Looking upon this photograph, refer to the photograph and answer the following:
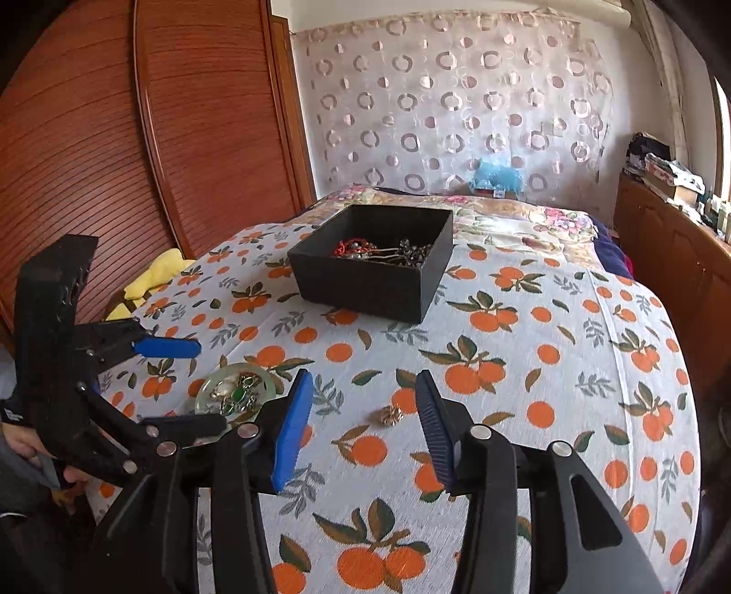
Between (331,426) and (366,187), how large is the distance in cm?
150.0

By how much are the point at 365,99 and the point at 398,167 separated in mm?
610

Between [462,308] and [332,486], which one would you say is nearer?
[332,486]

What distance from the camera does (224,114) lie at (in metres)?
0.822

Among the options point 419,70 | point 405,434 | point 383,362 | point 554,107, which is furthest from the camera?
point 419,70

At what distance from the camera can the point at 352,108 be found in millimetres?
1764

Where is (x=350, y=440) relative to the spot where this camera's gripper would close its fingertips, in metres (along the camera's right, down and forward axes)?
(-0.010, 0.046, 0.034)

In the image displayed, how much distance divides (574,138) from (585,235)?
0.993 metres

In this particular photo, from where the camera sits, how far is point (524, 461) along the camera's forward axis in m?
0.065

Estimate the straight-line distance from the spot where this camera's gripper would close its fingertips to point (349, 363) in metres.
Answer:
0.085

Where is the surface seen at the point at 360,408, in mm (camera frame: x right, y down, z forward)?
(-2, 67, 180)

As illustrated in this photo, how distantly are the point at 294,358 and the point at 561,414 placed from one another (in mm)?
207

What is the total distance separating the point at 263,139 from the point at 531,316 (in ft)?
4.265

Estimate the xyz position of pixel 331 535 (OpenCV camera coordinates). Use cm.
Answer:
(-1.8, 12.4, 11.5)

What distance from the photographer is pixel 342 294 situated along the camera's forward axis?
0.251 m

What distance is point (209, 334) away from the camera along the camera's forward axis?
10.38 inches

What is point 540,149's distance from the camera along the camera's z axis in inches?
55.91

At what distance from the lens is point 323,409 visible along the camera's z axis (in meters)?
0.184

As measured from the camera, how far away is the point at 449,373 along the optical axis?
19.1 centimetres

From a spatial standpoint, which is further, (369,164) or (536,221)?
(369,164)

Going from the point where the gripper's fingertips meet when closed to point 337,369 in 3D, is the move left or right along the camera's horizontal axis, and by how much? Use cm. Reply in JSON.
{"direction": "left", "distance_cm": 2.1}

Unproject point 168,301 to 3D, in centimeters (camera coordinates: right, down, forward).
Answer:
(-28.0, -0.9, 33.3)

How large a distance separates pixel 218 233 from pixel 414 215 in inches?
37.30

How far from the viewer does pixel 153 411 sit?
0.622 feet

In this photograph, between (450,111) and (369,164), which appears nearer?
(450,111)

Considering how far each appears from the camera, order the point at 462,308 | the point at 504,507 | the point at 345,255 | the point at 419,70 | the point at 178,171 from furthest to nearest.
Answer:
the point at 419,70
the point at 178,171
the point at 345,255
the point at 462,308
the point at 504,507

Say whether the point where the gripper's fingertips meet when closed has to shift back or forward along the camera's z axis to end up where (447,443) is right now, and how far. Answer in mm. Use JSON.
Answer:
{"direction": "back", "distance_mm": 55}
